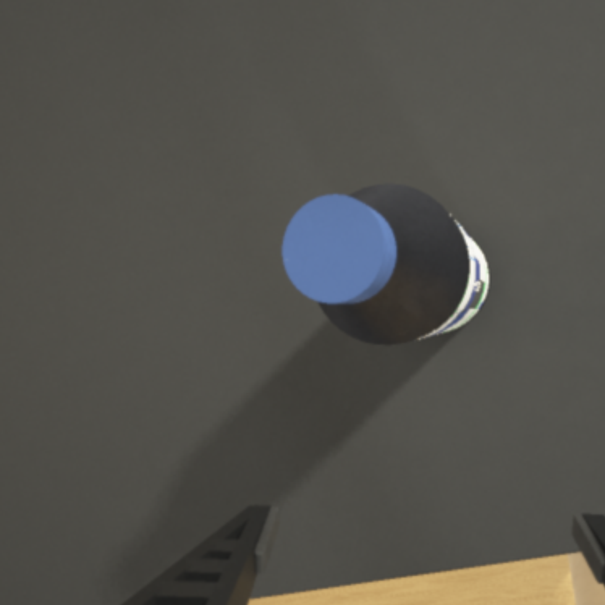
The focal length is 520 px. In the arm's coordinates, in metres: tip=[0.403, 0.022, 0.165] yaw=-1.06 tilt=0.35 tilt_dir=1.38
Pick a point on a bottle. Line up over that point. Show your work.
Bottle: pixel (363, 258)
Spot straight below the gripper: (488, 390)
Gap right in the picture ~ -0.021 m
Gap up in the picture ~ 0.061 m
Picture right, in the arm's axes = (cos(yaw), sin(yaw)) = (cos(-1.06), sin(-1.06)) = (0.489, -0.872)
Picture up, in the arm's axes = (-sin(yaw), cos(yaw)) = (0.872, 0.489)
Move = gap right * picture right + gap up * picture up = -0.021 * (0.489, -0.872) + 0.061 * (0.872, 0.489) = (0.043, 0.048) m
New position = tip + move = (0.403, 0.022) + (0.043, 0.048) = (0.446, 0.070) m
Distance to move = sqrt(0.043**2 + 0.048**2) = 0.064 m
Lined up to begin with (within 0.02 m)? 0.064 >= 0.02, so no
